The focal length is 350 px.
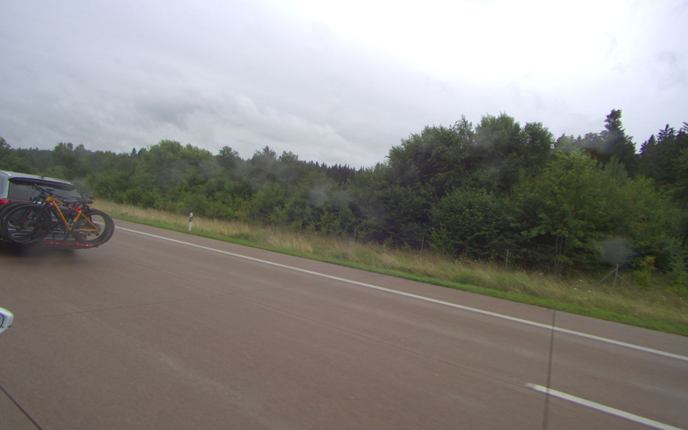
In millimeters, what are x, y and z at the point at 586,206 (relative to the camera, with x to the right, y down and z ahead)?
(14456, -1071, 21188)

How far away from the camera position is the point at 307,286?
814 centimetres

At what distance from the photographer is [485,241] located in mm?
23942

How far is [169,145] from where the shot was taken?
172ft

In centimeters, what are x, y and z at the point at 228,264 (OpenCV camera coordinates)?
(-321, 106, 968)

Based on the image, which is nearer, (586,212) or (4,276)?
(4,276)

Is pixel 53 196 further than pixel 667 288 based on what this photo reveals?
No

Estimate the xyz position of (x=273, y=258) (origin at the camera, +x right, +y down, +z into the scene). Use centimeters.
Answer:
(-256, 116, 1253)

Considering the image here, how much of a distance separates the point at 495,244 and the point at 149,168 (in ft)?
155

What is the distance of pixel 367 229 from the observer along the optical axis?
2978 cm

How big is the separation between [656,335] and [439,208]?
20.5 meters

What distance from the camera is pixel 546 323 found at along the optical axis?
7499mm

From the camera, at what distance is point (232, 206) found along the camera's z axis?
39711 millimetres

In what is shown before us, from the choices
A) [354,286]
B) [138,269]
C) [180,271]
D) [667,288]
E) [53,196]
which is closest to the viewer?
[53,196]

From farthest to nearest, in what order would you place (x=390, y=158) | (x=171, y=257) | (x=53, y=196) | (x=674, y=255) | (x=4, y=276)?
(x=390, y=158) → (x=674, y=255) → (x=171, y=257) → (x=53, y=196) → (x=4, y=276)

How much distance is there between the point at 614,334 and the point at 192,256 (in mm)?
10726

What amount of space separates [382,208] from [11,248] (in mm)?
25405

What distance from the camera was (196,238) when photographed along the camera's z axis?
16.1m

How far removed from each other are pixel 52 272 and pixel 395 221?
2286 cm

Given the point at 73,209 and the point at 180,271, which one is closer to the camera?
the point at 73,209

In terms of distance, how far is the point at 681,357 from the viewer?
20.3 feet

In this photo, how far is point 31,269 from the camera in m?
6.20

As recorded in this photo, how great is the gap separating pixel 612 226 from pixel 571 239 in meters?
3.60
